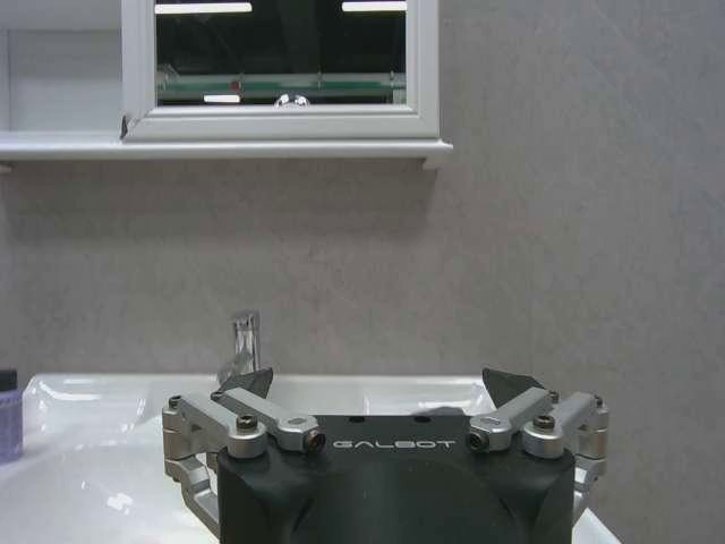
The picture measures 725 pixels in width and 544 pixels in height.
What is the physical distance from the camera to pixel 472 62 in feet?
2.211

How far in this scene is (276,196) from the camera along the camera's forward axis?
2.230ft

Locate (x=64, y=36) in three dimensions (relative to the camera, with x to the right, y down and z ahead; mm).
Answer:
(-511, -379, 664)

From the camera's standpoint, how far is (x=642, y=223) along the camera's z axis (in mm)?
678

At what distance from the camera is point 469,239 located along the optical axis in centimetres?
68.2

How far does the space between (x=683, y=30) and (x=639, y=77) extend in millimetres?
103

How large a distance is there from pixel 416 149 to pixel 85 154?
0.503 m

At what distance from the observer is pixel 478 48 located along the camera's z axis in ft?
2.207

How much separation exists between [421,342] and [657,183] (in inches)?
19.55

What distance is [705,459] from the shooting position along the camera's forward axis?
68.3 cm

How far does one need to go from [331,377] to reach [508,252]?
1.235 ft

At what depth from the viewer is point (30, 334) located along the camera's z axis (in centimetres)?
68.2

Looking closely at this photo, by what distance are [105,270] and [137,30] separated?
395 millimetres

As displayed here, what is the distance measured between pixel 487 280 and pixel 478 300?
39 mm

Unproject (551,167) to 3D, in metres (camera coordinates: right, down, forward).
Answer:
(0.330, -0.157, 0.678)

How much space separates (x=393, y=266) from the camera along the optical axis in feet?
2.238

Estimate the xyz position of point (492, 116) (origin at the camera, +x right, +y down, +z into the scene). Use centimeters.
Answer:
(22.7, -24.5, 67.7)

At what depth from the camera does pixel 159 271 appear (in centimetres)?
68.1
